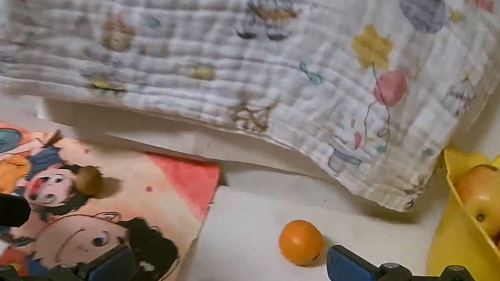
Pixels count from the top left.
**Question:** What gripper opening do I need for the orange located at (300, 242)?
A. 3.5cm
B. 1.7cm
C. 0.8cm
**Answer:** A

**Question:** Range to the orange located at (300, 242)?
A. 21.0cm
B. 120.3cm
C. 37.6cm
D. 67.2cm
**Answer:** A

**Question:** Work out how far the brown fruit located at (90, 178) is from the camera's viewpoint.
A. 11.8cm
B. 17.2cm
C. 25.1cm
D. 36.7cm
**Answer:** C

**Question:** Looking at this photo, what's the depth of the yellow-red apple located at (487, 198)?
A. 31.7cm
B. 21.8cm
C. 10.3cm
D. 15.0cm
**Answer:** D

